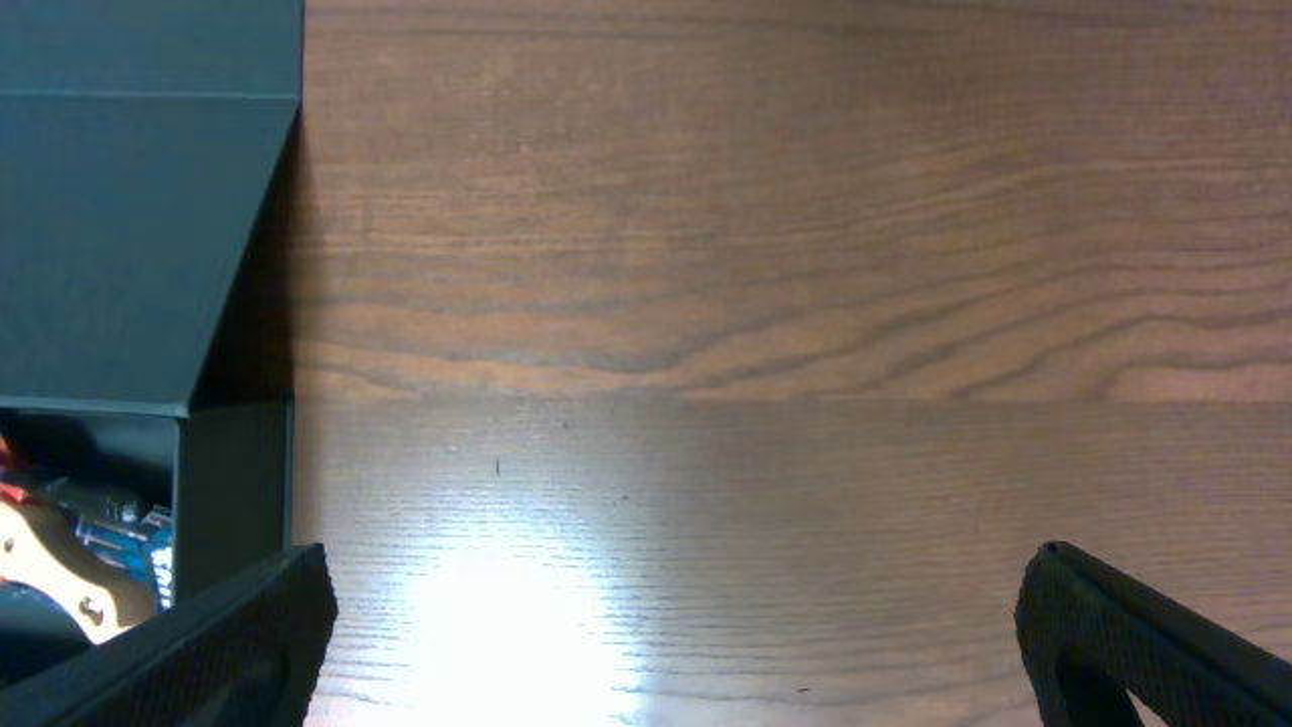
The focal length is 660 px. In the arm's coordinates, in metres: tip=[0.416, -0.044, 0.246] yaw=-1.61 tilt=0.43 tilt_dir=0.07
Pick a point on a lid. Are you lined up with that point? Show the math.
Lid: pixel (146, 118)
Spot straight below the gripper: (665, 427)
Offset right in the picture ≈ -0.287 m
Offset up in the picture ≈ 0.166 m
Picture right, in the arm's axes = (cos(yaw), sin(yaw)) = (cos(-1.61), sin(-1.61)) = (-0.039, -0.999)
Picture up, in the arm's axes = (-sin(yaw), cos(yaw)) = (0.999, -0.039)
Move = offset right * picture right + offset up * picture up = -0.287 * (-0.039, -0.999) + 0.166 * (0.999, -0.039) = (0.177, 0.280) m
New position = tip + move = (0.416, -0.044) + (0.177, 0.280) = (0.593, 0.236) m
Length of the move = sqrt(0.177^2 + 0.280^2) = 0.331 m
Lined up (within 0.02 m)? 0.331 >= 0.02, so no
